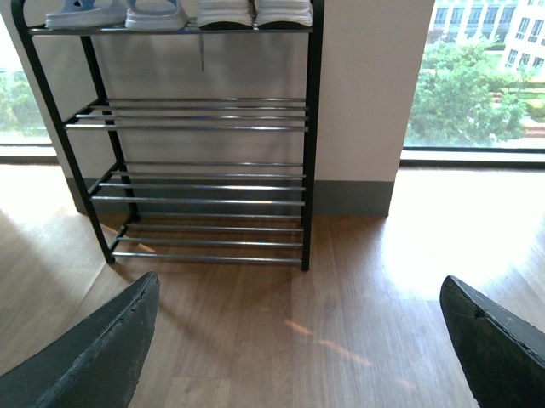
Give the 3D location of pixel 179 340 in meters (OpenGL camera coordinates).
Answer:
(-0.186, -0.265, -0.674)

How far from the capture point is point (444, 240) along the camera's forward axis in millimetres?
924

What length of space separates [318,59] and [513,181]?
102.5cm

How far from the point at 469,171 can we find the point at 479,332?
1.398 metres

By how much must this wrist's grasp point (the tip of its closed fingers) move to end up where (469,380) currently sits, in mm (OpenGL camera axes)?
(43, -22, 14)

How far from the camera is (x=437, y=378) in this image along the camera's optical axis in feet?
1.978

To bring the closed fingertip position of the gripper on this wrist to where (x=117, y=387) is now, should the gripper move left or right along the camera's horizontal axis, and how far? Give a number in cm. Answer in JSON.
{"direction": "left", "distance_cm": 4.3}

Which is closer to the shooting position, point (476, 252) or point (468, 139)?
point (476, 252)

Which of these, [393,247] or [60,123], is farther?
[393,247]

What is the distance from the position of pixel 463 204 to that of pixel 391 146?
36.3cm

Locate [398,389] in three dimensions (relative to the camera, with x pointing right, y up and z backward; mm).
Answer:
(220, -320, -590)

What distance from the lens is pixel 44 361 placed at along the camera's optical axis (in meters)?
0.063

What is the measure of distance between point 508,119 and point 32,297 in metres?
1.586

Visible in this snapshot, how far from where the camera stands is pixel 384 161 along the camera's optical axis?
95.2 cm

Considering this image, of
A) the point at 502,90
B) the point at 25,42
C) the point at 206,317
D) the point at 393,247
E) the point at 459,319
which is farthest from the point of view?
the point at 502,90

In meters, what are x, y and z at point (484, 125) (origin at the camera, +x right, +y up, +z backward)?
(0.793, 0.310, -1.255)

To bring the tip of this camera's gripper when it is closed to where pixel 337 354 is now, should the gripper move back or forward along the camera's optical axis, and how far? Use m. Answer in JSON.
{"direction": "forward", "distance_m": 0.545}

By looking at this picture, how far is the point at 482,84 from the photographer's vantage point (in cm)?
117.9

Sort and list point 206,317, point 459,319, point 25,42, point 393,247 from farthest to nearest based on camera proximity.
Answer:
1. point 393,247
2. point 206,317
3. point 25,42
4. point 459,319

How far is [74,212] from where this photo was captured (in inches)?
41.87

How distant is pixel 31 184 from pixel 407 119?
1.279 m

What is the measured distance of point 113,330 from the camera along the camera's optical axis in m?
0.074

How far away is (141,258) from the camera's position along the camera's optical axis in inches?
34.38

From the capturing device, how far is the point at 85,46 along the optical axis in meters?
0.764

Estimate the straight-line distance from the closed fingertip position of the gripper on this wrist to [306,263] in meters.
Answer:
0.742

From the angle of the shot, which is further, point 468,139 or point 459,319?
point 468,139

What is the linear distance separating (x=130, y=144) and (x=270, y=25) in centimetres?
59.2
